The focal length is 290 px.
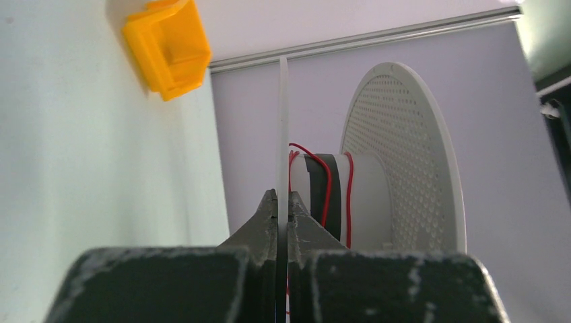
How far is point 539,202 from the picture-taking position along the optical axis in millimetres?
784

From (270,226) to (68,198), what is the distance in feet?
0.867

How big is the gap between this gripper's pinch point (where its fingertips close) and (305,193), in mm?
28

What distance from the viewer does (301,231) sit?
0.092 m

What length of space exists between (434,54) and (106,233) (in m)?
0.923

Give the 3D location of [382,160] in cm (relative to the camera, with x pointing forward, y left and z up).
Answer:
(17.6, -5.8, 0.1)

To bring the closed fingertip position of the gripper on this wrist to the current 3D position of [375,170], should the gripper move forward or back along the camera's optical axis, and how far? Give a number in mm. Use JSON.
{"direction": "forward", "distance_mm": 28}

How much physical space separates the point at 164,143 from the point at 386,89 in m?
0.410

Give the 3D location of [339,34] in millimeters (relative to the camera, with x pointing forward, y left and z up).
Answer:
(831, -148, 366)

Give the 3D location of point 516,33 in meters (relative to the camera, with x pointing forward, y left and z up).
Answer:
(0.840, -0.669, 0.377)

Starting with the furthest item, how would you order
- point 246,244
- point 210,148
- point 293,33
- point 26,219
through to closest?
point 293,33 > point 210,148 > point 26,219 > point 246,244

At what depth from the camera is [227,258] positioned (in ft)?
0.111

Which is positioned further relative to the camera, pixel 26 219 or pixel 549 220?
pixel 549 220

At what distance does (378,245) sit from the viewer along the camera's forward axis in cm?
16.3

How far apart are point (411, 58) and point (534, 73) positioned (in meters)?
1.591

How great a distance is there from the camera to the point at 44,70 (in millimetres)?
265

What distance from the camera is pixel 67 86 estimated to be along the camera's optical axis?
0.953 feet

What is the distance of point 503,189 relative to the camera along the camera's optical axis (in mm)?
793

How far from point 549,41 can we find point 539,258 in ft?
4.851

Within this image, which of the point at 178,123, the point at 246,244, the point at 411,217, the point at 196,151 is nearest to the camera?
the point at 246,244

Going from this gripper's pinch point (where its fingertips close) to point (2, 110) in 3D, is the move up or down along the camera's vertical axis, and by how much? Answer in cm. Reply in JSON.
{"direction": "up", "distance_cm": 5.9}

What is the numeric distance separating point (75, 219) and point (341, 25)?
0.755 meters

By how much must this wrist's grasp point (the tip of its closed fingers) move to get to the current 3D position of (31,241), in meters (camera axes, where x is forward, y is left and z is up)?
(0.079, 0.202, -0.044)

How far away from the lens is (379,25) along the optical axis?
0.816m

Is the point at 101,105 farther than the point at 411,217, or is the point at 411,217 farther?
the point at 101,105

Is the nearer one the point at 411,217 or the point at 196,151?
the point at 411,217

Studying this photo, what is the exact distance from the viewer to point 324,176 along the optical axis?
7.16 inches
